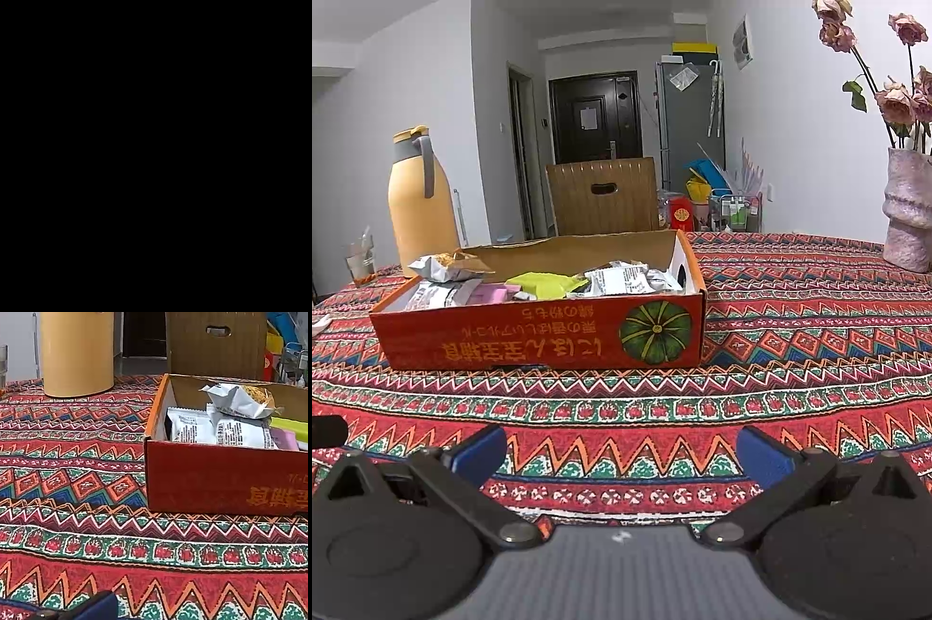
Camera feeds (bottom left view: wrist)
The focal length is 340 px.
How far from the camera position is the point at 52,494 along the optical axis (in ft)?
1.046

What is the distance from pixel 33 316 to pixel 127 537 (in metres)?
2.788

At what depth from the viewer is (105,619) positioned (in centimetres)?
12.2

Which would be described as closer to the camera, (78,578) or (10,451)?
(78,578)

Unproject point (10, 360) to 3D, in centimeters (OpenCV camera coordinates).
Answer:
(-128.9, -93.4, 268.5)

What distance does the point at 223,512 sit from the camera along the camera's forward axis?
288 millimetres

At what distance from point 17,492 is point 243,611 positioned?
9.86 inches

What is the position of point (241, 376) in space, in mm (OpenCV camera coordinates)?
(318, -345, 1213)

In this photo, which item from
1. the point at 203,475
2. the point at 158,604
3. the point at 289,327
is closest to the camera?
the point at 158,604

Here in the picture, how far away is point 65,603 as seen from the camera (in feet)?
0.681

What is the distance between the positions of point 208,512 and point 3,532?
183 millimetres

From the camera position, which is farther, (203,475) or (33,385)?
(33,385)

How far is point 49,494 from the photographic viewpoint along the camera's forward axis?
31.8 centimetres

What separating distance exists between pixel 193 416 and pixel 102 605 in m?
0.238

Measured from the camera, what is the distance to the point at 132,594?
0.215m

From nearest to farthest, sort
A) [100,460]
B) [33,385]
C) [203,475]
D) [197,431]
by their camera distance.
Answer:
[203,475] → [197,431] → [100,460] → [33,385]

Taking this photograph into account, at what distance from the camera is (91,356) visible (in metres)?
0.579

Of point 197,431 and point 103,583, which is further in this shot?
point 197,431

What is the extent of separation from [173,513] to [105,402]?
13.02 inches

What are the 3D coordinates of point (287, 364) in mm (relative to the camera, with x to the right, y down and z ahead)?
(882, -722, 2117)

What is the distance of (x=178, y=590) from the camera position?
0.217 metres

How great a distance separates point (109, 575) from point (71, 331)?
45.9 cm

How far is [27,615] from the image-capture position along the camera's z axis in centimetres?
19.7
